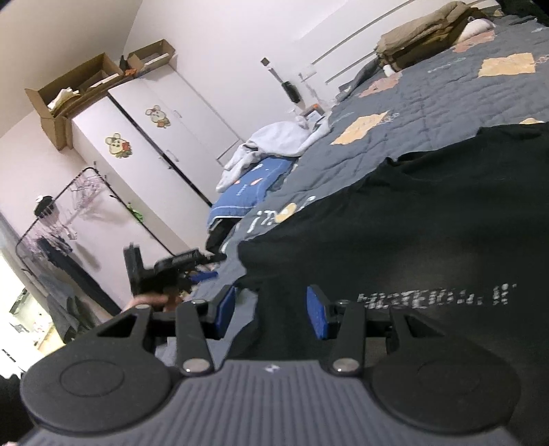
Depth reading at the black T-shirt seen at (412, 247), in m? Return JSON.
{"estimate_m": 0.25}
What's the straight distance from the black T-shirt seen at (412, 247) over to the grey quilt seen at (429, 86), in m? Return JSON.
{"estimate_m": 0.66}
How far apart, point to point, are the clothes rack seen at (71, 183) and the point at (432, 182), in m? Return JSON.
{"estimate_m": 2.25}
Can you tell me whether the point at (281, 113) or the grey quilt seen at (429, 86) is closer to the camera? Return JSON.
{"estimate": "grey quilt seen at (429, 86)"}
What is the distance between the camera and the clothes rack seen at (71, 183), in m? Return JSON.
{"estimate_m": 1.57}
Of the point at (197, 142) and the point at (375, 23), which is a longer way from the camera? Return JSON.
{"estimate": "point at (197, 142)"}
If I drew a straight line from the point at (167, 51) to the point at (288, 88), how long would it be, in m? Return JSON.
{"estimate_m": 1.31}
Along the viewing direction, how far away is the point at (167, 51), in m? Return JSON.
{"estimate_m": 1.88}
